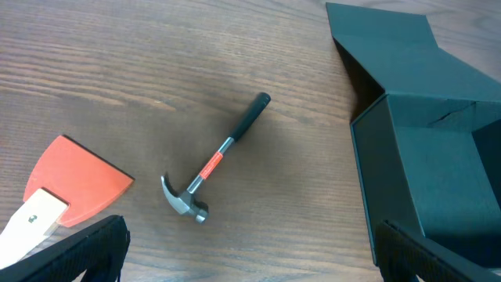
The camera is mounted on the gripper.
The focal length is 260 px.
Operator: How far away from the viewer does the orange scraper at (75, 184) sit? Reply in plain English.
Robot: About 10.2 in from the camera.
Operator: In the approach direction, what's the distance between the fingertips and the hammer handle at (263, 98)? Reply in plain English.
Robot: Around 10.3 in forward.
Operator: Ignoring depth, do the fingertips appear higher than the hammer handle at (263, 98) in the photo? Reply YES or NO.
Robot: NO.
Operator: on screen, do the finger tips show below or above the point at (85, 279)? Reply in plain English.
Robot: In the picture, the finger tips are above the point at (85, 279).
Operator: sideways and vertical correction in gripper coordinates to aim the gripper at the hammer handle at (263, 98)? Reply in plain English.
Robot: Move the gripper 0.6 in right and 1.0 in down.
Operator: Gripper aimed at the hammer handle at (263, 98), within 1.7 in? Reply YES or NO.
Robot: YES.
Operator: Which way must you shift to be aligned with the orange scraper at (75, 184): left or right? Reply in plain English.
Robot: It's left for the orange scraper at (75, 184).
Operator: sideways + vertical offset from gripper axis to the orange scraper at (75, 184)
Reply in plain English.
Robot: You'd move 7.2 in left and 3.2 in down.
